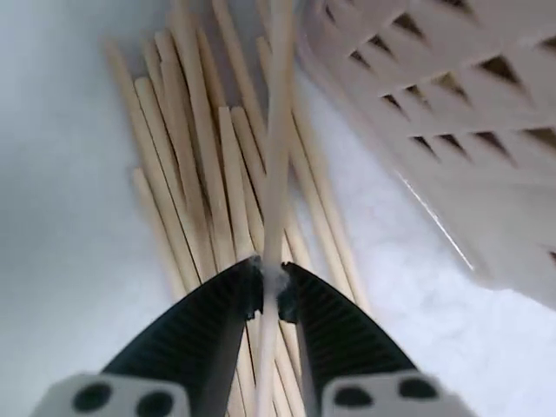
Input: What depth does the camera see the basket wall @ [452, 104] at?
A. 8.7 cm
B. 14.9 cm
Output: A
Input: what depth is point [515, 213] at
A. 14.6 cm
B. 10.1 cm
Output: B
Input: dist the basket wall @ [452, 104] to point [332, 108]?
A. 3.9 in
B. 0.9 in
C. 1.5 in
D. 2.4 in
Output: D
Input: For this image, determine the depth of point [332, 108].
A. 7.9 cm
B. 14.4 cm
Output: B
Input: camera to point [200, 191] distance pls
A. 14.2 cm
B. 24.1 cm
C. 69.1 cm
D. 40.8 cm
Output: A
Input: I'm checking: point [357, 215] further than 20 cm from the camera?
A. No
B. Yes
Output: A
